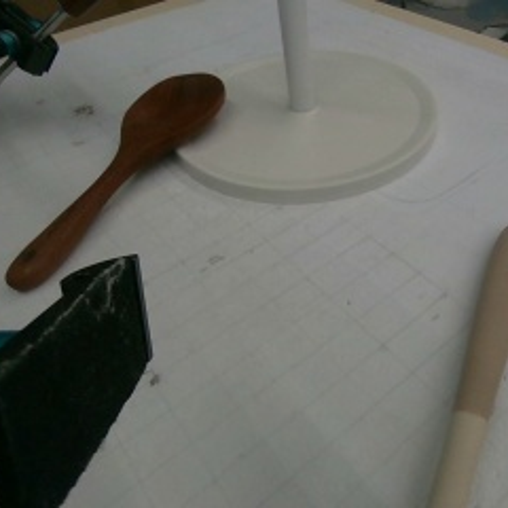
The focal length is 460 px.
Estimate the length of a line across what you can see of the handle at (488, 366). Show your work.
Actual span: about 1.4 cm
Opposite edges: (467, 361), (502, 370)
Apparent span = sqrt((502 - 467)^2 + (370 - 361)^2) = 36 px
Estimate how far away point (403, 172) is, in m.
0.313
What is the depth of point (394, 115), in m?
0.348
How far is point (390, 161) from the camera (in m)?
0.308
